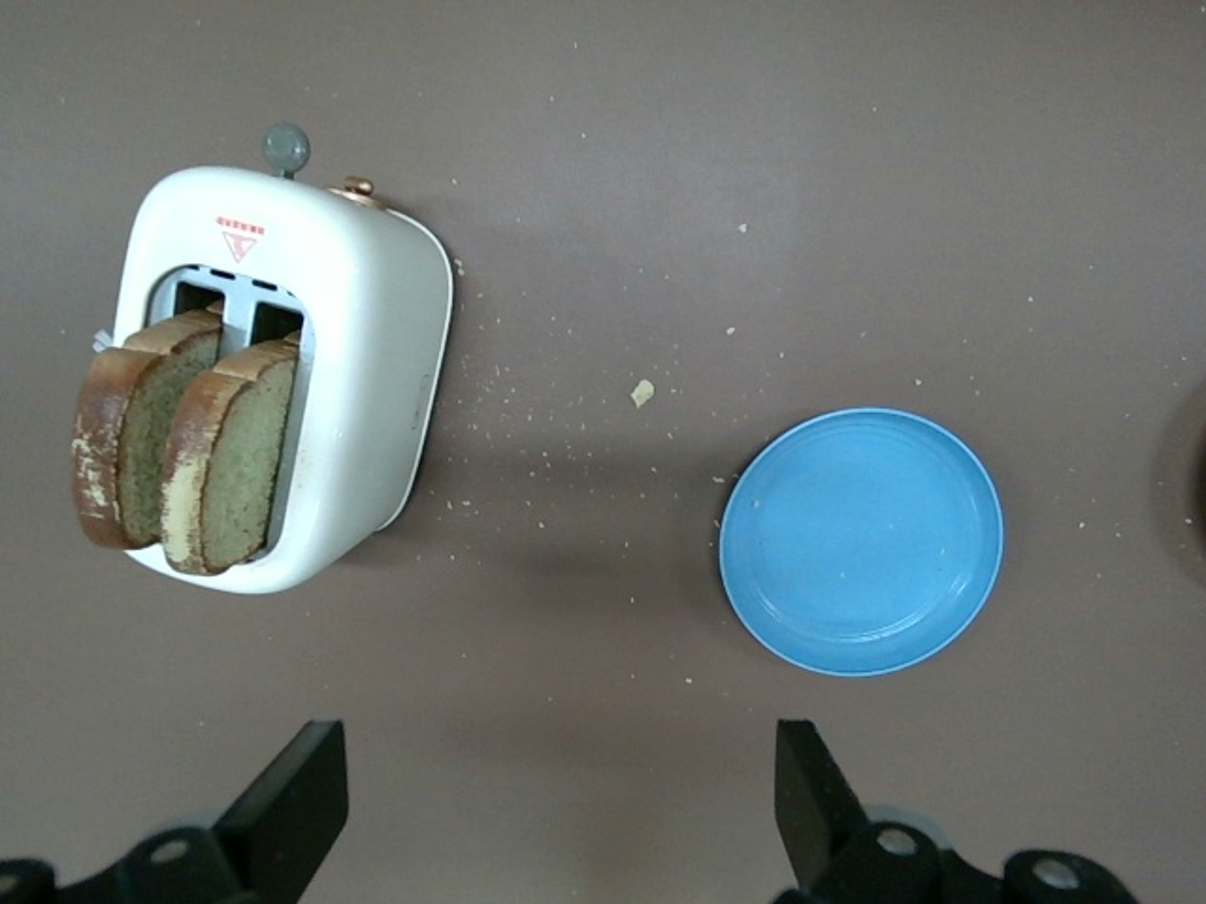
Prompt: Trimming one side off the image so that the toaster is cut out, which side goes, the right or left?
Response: left

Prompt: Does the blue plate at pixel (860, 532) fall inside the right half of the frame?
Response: yes

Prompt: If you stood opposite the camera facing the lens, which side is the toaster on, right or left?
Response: right

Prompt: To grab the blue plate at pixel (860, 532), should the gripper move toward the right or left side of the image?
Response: right

